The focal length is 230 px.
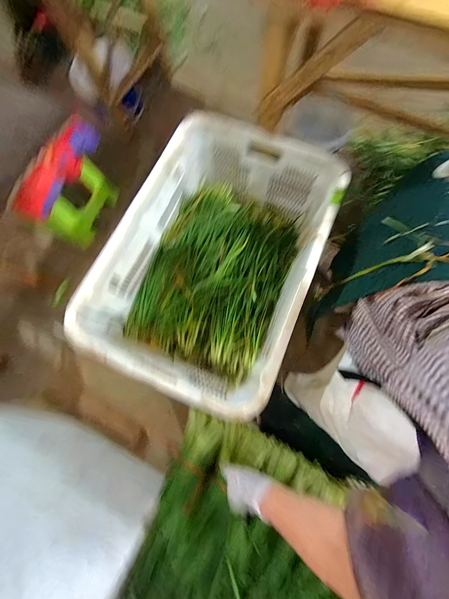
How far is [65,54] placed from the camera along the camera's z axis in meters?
1.174

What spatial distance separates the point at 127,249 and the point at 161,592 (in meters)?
0.925

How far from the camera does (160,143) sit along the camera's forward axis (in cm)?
122.0

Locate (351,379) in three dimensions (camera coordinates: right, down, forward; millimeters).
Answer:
(247, 154, 454)

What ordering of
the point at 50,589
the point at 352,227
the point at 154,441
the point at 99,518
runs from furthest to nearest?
1. the point at 352,227
2. the point at 154,441
3. the point at 99,518
4. the point at 50,589

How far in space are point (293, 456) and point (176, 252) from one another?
2.290 ft

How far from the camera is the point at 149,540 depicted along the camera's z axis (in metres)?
0.531

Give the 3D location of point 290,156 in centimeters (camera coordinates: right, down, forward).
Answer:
(18.6, -39.9, 64.0)

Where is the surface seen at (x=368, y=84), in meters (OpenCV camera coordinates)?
(0.521, -0.774, 0.817)

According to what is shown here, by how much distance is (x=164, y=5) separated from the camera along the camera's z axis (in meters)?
1.329

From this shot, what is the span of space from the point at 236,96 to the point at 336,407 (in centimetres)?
162.5

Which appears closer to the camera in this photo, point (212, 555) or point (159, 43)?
point (212, 555)

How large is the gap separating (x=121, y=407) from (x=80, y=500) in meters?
0.300

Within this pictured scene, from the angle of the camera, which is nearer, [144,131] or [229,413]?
[229,413]

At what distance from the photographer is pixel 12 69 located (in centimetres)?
115.2

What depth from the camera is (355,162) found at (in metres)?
1.045

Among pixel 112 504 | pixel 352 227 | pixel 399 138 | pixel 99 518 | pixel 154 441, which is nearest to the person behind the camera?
pixel 99 518

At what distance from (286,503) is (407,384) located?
11.17 inches

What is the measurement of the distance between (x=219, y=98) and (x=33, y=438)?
1.746 meters

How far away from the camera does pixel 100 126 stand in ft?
3.544

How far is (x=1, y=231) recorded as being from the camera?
2.787 ft

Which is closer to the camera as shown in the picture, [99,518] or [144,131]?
[99,518]

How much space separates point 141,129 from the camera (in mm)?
1145
